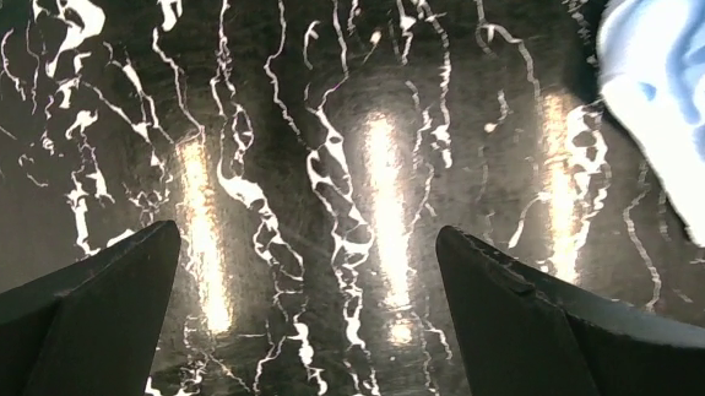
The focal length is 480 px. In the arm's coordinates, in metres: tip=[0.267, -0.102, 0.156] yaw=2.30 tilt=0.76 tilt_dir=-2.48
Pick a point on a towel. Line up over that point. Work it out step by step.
Towel: pixel (651, 33)
Spot straight below the gripper: (295, 180)
Gap right in the picture ≈ 0.203 m
Gap up in the picture ≈ 0.089 m
Picture right, in the arm's axes = (cos(yaw), sin(yaw)) = (cos(2.30), sin(2.30)) = (-0.666, 0.746)
Picture up, in the arm's axes = (-sin(yaw), cos(yaw)) = (-0.746, -0.666)
Move = gap right * picture right + gap up * picture up = 0.203 * (-0.666, 0.746) + 0.089 * (-0.746, -0.666) = (-0.202, 0.092) m
Goal = tip + move = (0.267, -0.102) + (-0.202, 0.092) = (0.065, -0.010) m
Distance to move = sqrt((-0.202)^2 + 0.092^2) = 0.222 m
Lined up before moving (within 0.02 m)? 0.222 >= 0.02, so no
